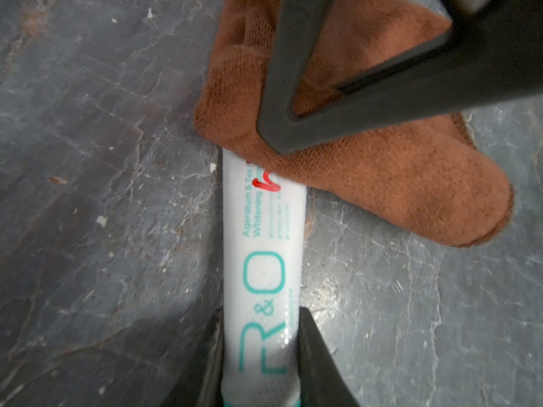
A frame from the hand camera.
Looking at this photo, what's the depth of the toothpaste tube near column 263, row 246 (centimeters)? -> approx. 8.5cm
How far is the table near column 71, row 176 from me, looking through this camera (centimeters)? -> approx. 9.3cm
Next, the distance between the toothpaste tube near column 263, row 246 and the table near column 71, row 176. (in centimeters) -> approx. 8.7cm
How distant is the surface at column 331, row 352 from the brown cloth near column 391, row 176 (centimeters)? -> approx. 7.7cm
Where along the depth axis is the surface at column 76, row 227, counting from the camera (centimeters)? -> approx. 8.9cm
Which object lies further away from the lens, the surface at column 361, row 162 or the surface at column 217, row 209? -> the surface at column 217, row 209
